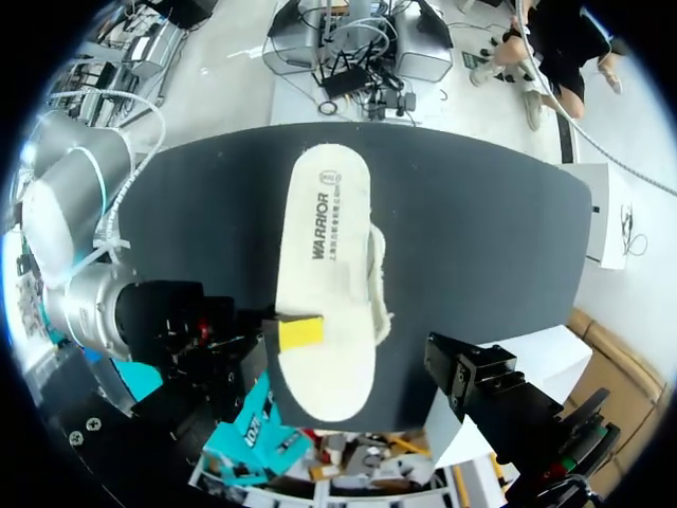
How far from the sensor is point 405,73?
2.396 feet

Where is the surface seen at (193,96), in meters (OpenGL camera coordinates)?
(-0.946, 1.024, -0.865)

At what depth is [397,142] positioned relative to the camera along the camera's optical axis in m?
0.290

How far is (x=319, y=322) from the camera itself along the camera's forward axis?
0.562ft

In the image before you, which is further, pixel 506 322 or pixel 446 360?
pixel 506 322

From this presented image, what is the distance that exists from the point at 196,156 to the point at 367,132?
298mm

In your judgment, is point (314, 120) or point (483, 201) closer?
point (483, 201)

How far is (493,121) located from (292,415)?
1.551m

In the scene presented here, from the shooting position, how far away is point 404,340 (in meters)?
0.378

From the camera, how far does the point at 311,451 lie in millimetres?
1232

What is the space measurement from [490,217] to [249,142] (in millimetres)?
411

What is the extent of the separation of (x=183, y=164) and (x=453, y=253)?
0.502m

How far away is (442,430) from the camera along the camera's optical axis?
13.32 inches

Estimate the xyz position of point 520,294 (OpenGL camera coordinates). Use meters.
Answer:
(0.356, -0.069, -0.344)

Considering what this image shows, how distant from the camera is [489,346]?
0.365 m

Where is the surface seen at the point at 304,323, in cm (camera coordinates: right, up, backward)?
(-3.0, -4.7, -16.2)

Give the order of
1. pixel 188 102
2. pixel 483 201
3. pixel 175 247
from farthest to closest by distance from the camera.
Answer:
pixel 188 102
pixel 175 247
pixel 483 201

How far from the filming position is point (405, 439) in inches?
58.50

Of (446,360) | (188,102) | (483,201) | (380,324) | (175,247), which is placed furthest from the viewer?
(188,102)

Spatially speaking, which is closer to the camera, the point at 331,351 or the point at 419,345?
the point at 331,351

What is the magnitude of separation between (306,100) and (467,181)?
882 mm

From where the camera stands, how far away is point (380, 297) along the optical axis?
274 millimetres

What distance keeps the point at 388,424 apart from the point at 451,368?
543mm
